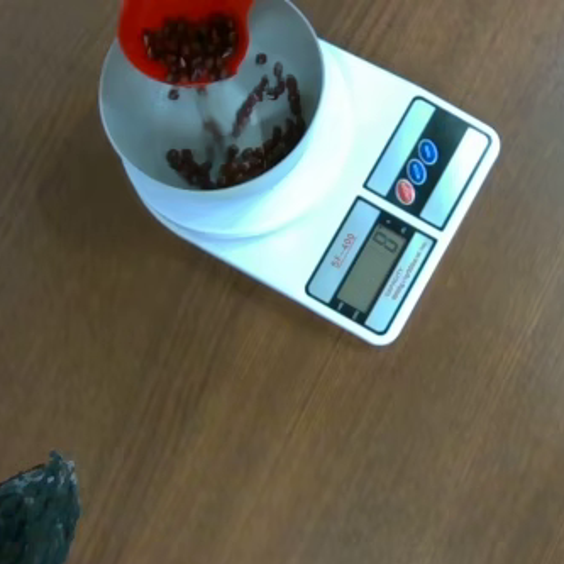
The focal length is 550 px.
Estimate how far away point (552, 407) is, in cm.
33.1
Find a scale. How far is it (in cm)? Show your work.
Location: (337, 234)
Edge pixels: (245, 274), (365, 61)
Span in the image = sqrt((365 - 245)^2 + (274 - 61)^2) = 244 px
True span ≈ 15.4 cm
Distance from the camera = focal length * true span / span in the image = 550 * 15.4 / 244 = 34.7 cm
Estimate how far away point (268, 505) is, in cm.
33.7
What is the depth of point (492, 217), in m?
0.350
